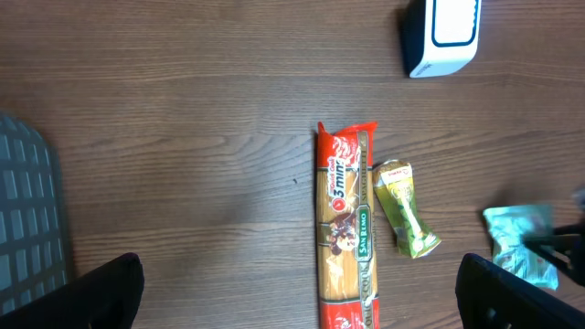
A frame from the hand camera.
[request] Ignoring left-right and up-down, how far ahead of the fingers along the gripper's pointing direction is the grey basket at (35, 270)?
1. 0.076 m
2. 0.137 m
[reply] 2
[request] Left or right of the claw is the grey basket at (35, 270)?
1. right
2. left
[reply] 2
